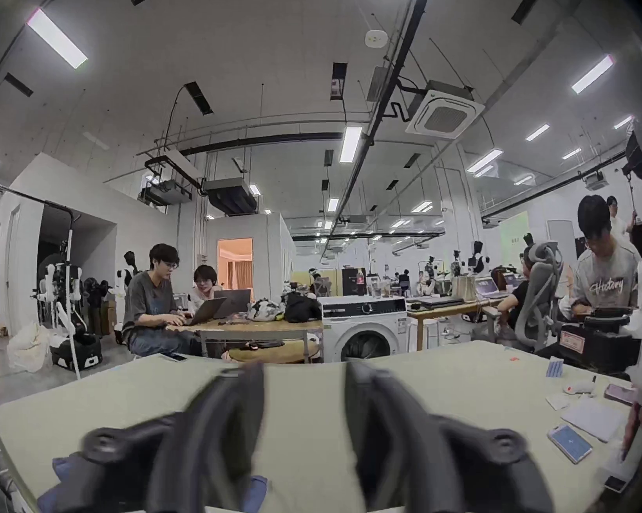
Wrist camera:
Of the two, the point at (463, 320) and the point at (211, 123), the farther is the point at (211, 123).
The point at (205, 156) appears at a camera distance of 5.40 metres.
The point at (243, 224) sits 6.31 metres from the camera.
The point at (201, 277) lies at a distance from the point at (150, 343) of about 0.72 metres.
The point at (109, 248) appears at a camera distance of 3.28 metres.
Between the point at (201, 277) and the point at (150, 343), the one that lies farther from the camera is the point at (201, 277).
